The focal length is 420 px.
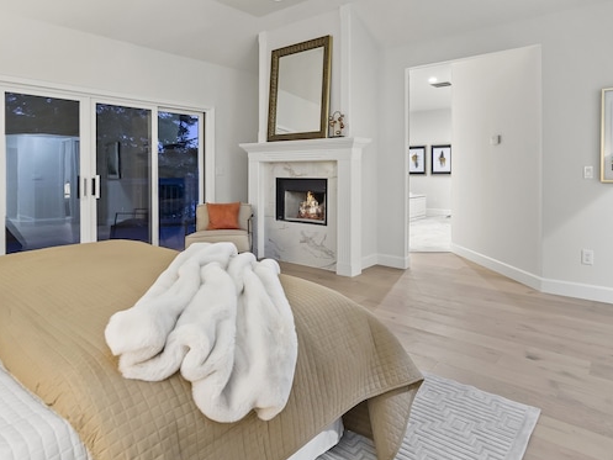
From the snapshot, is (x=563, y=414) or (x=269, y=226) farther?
(x=269, y=226)

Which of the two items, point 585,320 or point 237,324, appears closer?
point 237,324

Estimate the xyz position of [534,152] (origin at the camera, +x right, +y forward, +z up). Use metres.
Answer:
(2.19, 3.95, 0.75)

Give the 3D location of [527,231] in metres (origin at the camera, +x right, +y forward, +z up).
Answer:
(2.21, 4.12, -0.01)

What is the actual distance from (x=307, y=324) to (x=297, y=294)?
204mm

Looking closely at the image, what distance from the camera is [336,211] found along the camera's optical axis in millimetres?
4756

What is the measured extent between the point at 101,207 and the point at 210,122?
1.75 meters

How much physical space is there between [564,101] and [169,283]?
12.2 ft

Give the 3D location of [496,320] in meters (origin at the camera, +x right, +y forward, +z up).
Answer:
(1.45, 3.16, -0.68)

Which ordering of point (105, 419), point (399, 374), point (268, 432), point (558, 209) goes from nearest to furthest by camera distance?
point (105, 419)
point (268, 432)
point (399, 374)
point (558, 209)

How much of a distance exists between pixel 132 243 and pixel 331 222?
8.28 feet

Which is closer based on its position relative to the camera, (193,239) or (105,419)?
(105,419)

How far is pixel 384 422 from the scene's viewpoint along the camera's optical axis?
1.58 metres

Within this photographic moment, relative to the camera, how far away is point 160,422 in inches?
37.2

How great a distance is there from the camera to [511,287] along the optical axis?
13.2ft

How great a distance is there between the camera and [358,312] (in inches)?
63.5

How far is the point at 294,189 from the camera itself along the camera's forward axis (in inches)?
205

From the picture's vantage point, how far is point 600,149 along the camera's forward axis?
3.45 metres

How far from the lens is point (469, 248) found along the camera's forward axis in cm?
540

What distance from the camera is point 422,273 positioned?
472 centimetres

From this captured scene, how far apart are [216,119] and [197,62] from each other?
73cm

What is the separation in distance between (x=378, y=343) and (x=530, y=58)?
142 inches

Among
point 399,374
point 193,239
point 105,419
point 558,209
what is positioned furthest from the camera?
point 193,239
